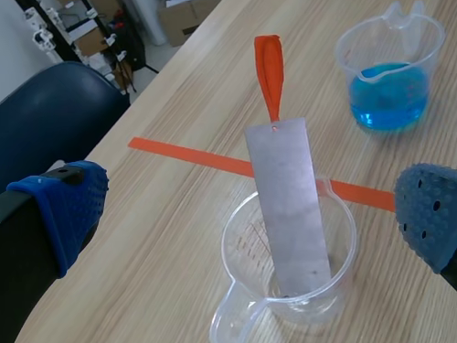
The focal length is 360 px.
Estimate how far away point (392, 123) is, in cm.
36.0
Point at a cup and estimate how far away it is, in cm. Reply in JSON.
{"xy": [387, 55], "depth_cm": 38.7}
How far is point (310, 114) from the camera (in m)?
0.434
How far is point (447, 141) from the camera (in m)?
0.344
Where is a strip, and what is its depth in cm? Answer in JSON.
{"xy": [363, 195], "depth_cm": 34.1}
